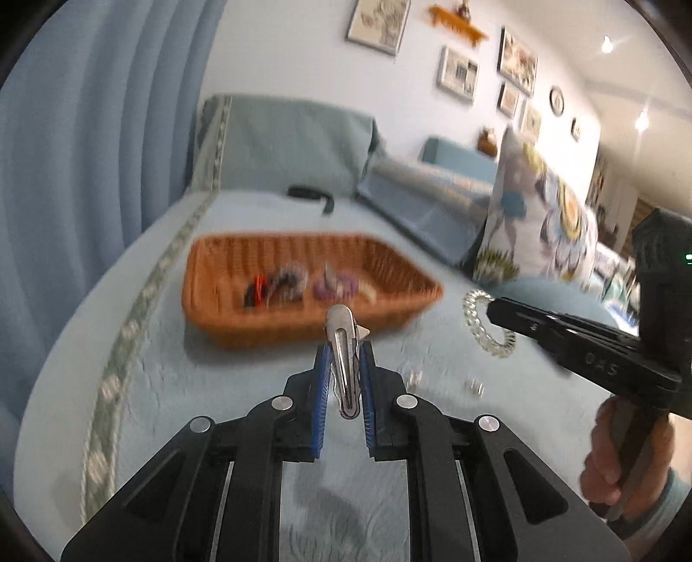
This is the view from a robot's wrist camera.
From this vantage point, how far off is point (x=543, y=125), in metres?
1.476 metres

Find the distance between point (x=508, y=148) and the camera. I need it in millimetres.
448 millimetres

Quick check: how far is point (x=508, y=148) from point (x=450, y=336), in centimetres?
44.2 centimetres

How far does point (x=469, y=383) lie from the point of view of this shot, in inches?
10.5 inches

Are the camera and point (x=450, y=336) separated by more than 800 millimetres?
no

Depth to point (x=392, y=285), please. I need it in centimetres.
38.1 centimetres

